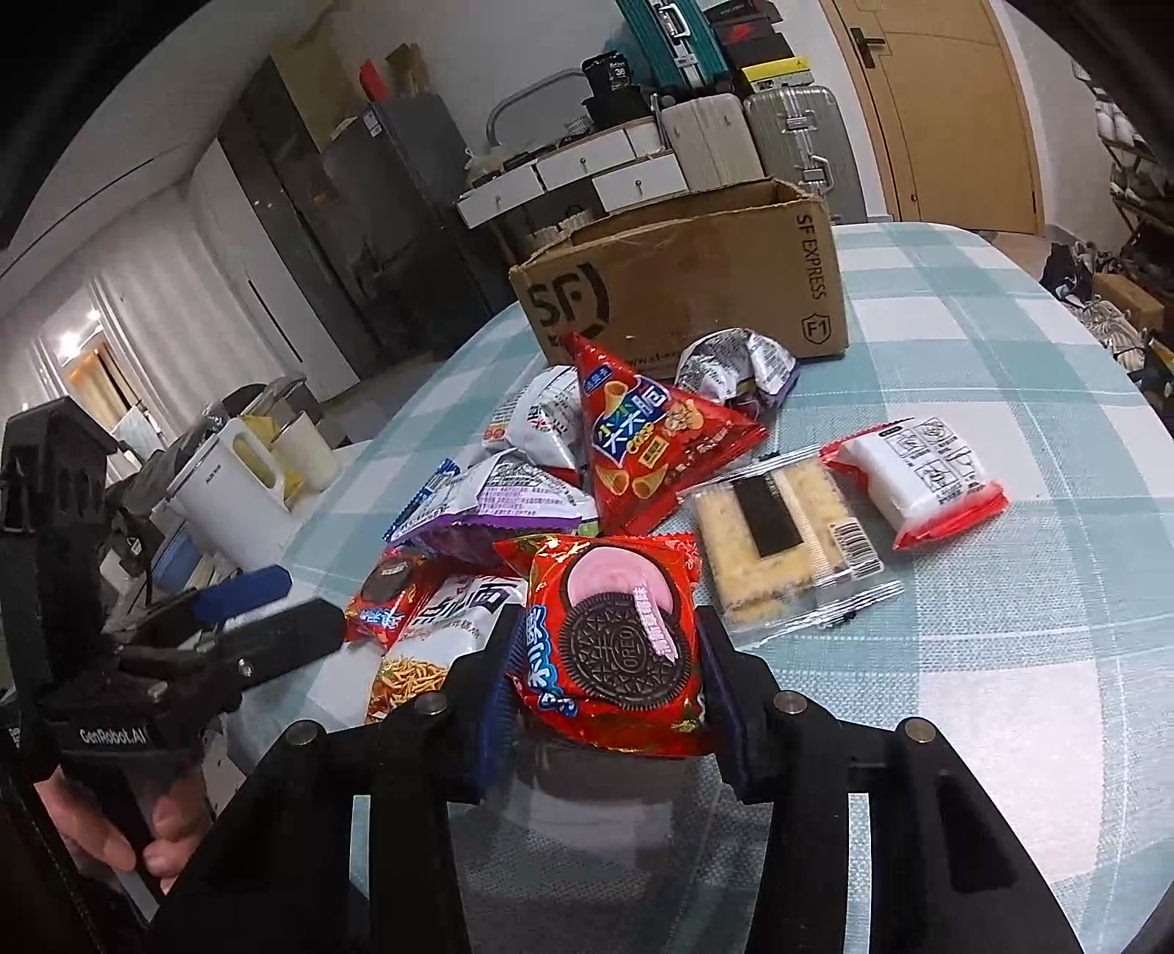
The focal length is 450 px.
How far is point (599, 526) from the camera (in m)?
0.196
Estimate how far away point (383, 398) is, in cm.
248.6
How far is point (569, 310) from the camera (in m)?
0.273
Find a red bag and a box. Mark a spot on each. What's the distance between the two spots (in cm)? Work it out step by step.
Red bag: pixel (658, 439), depth ≈ 19.1 cm
Box: pixel (646, 279), depth ≈ 24.7 cm
Gap across the image ≈ 10.8 cm
Depth gap = 24.7 − 19.1 = 5.6 cm
Total distance = √(gap across the image² + depth gap²) = √(10.8² + 5.6²) = 12.2 cm
